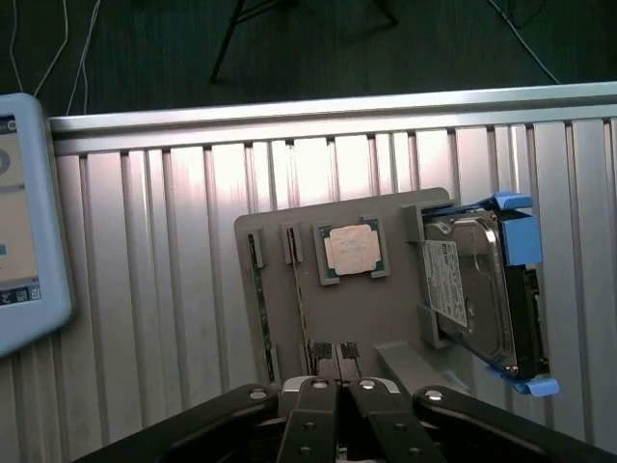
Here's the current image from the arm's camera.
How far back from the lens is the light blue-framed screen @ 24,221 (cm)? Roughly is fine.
33
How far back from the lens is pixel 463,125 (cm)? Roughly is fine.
37
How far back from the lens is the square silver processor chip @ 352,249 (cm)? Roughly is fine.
35
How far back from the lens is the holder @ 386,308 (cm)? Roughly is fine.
36
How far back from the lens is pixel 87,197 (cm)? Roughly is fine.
37
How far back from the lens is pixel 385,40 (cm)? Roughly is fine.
120
